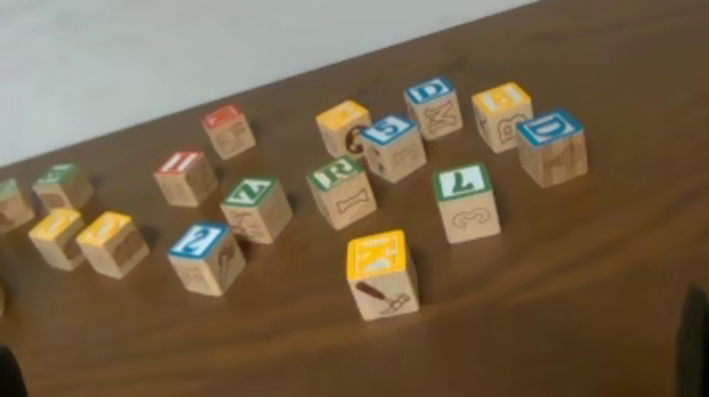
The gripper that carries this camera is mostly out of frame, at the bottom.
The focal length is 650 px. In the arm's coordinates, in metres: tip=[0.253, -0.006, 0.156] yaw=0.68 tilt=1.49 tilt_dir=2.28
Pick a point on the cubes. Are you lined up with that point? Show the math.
Cubes: at (384, 278)
Going straight down, the gripper lands: below the picture
Offset right in the picture ~ -0.017 m
Offset up in the picture ~ 0.183 m
Picture right, in the arm's axes = (cos(yaw), sin(yaw)) = (cos(0.68), sin(0.68)) = (0.778, 0.629)
Picture up, in the arm's axes = (-sin(yaw), cos(yaw)) = (-0.629, 0.778)
Move = offset right * picture right + offset up * picture up = -0.017 * (0.778, 0.629) + 0.183 * (-0.629, 0.778) = (-0.128, 0.132) m
New position = tip + move = (0.253, -0.006) + (-0.128, 0.132) = (0.125, 0.126) m
Length of the move = sqrt((-0.128)**2 + 0.132**2) = 0.184 m
Lined up (within 0.02 m)? 0.184 >= 0.02, so no
